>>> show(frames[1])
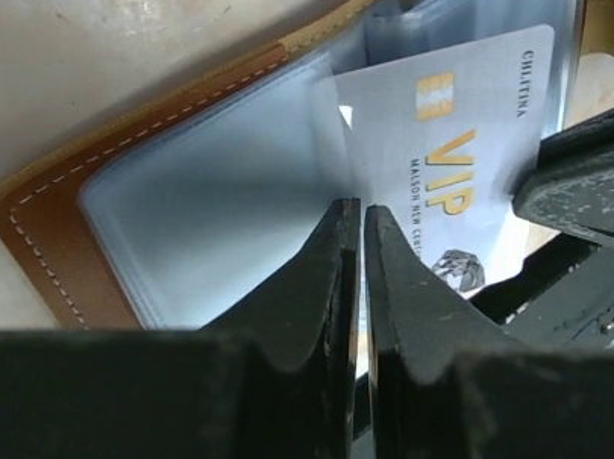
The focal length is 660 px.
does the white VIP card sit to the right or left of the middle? right
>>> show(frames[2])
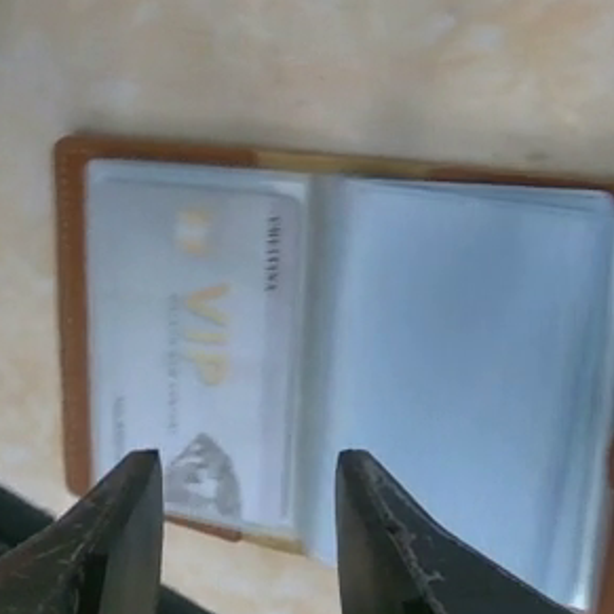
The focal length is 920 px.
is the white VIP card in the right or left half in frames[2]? left
